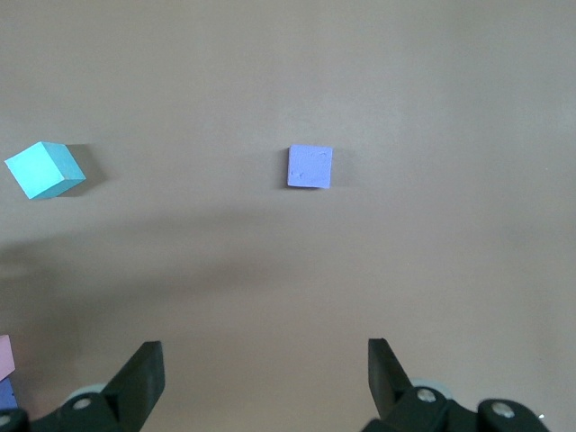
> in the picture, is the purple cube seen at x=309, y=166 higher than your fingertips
yes
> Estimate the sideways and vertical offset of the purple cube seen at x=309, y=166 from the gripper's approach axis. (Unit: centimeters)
right by 4.2; up by 9.2
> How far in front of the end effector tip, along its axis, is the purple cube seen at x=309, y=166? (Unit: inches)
13.9
